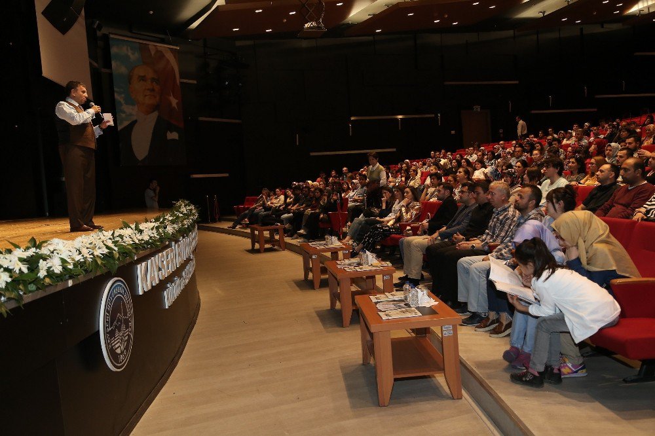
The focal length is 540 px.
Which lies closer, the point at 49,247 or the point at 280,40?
the point at 49,247

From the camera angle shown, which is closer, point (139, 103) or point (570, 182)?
point (570, 182)

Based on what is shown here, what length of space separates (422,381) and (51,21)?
293 inches

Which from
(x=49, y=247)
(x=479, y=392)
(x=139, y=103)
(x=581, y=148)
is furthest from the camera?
(x=139, y=103)

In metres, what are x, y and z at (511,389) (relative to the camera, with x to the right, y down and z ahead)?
(0.98, 0.91, 2.90)

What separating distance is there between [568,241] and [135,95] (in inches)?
476

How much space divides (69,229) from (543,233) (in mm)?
3843

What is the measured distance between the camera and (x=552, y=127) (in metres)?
18.7

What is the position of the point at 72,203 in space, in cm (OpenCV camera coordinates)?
(-199, -11, 425)

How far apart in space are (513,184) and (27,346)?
681cm

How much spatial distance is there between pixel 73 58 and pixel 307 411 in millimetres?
8085

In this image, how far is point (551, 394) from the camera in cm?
282

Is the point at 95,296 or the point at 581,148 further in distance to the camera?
the point at 581,148

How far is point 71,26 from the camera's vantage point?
8695mm

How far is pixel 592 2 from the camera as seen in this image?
48.1ft

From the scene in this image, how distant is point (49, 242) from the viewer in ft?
7.87

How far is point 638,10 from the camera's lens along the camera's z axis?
675 inches

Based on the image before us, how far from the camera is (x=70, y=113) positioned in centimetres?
395

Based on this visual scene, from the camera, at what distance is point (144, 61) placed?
1358 cm

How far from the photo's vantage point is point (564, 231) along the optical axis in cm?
347

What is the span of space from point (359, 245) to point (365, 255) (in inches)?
79.8

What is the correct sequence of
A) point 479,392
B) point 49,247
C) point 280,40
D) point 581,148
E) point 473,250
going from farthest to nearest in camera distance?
point 280,40, point 581,148, point 473,250, point 479,392, point 49,247

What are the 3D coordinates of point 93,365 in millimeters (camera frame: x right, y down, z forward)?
(-1093, 691, 2549)
